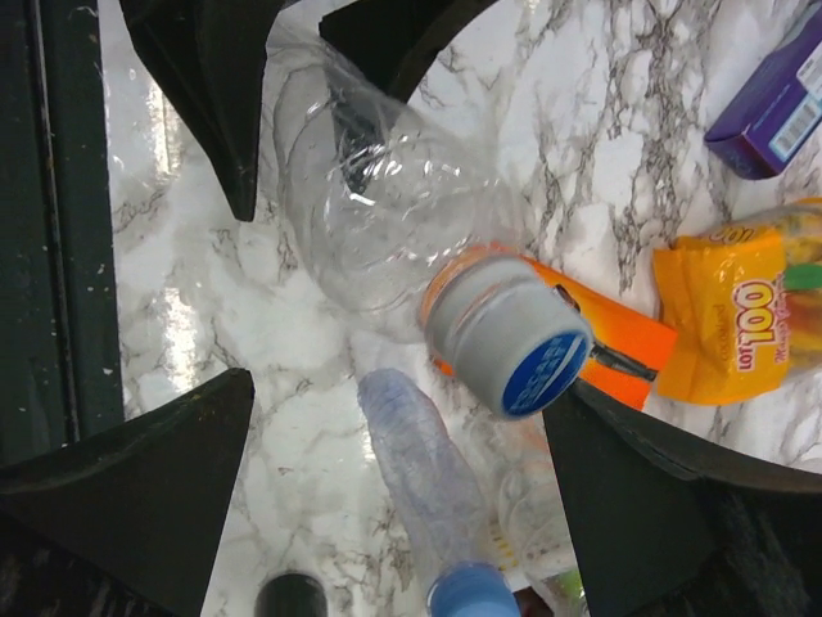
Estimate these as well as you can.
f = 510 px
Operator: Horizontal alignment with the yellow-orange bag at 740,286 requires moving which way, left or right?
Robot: Right.
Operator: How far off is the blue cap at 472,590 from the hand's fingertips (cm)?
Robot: Around 9.3 cm, I'd say.
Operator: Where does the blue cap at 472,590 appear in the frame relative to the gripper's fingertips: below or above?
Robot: The blue cap at 472,590 appears below the gripper's fingertips in the frame.
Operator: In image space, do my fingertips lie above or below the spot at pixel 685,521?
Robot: In the 2D image, the fingertips are above the spot at pixel 685,521.
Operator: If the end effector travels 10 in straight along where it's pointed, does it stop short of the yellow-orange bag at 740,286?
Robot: Nope.
